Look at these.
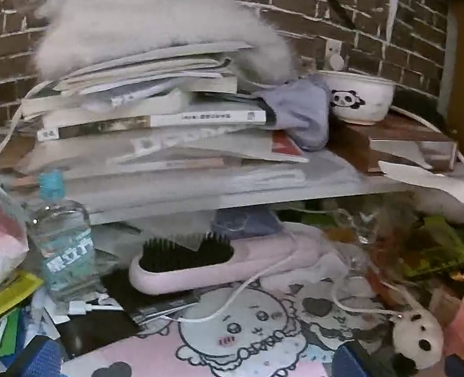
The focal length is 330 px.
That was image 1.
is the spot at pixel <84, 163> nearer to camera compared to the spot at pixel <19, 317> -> nope
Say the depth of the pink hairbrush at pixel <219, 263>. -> roughly 0.287 m
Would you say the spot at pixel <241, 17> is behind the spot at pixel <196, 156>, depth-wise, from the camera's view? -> yep
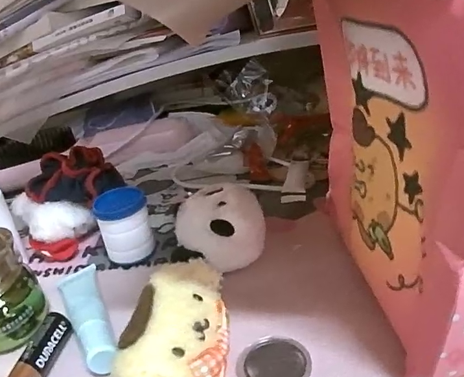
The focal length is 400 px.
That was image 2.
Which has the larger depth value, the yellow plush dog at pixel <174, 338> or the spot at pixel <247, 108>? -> the spot at pixel <247, 108>
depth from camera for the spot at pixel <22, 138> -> roughly 0.334 m
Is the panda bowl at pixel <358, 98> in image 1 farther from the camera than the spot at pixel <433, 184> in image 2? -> yep
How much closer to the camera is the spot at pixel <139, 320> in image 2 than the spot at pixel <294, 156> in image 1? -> 0.207 m
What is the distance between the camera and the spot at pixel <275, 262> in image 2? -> roughly 0.204 m
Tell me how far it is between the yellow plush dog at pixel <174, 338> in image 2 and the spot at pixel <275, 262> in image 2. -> roughly 0.084 m
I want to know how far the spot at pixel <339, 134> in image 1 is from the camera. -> roughly 0.423 m
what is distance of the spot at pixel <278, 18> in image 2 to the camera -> roughly 0.346 m
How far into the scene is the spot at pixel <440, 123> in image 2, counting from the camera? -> roughly 0.094 m
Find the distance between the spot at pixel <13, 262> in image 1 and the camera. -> roughly 0.216 m
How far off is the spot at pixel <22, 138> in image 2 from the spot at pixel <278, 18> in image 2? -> roughly 0.259 m
